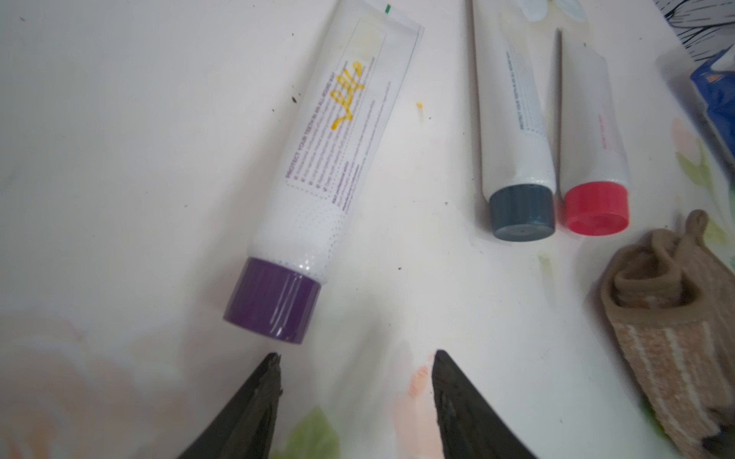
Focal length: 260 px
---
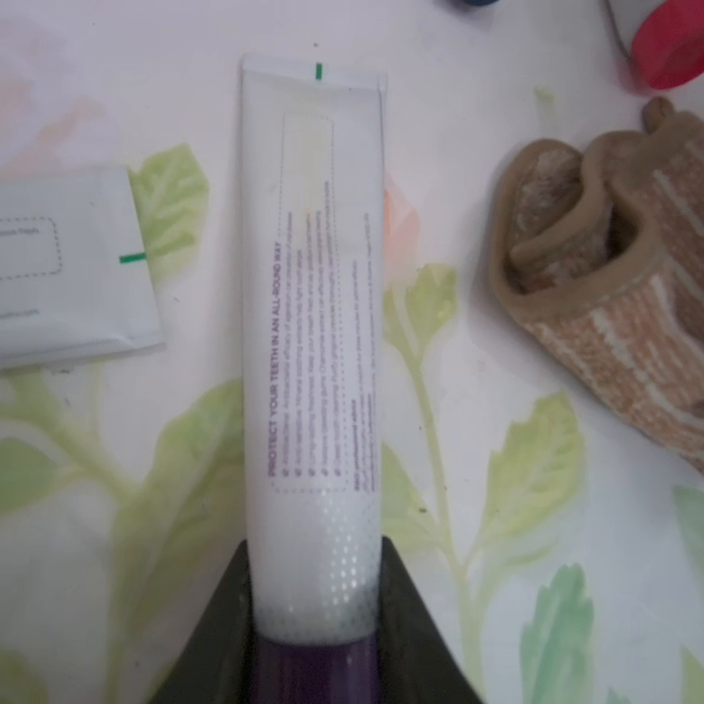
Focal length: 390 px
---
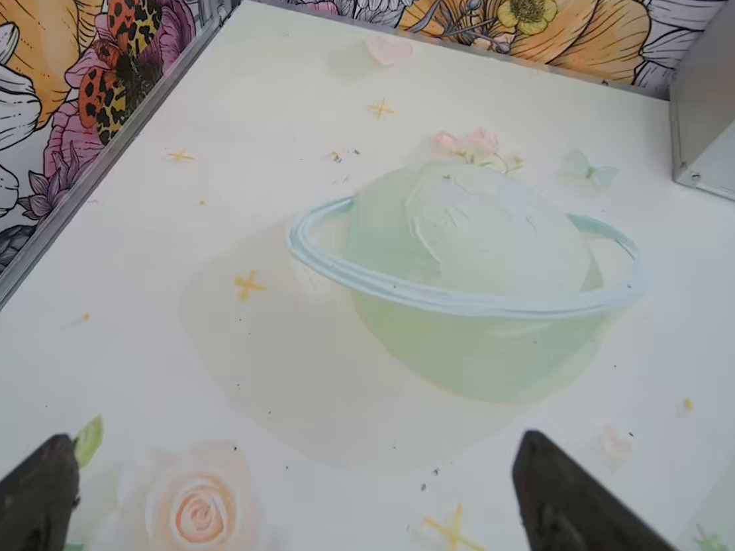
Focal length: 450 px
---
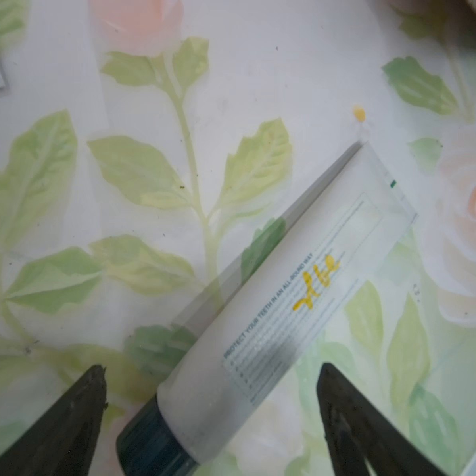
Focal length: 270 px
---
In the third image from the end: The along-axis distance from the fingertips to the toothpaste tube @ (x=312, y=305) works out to 3 centimetres.
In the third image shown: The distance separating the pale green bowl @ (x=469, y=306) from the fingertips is 25 centimetres.
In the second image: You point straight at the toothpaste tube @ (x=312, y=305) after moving 0 centimetres left and 5 centimetres up.
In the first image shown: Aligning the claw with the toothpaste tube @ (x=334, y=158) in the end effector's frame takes 1 centimetre left and 6 centimetres up.
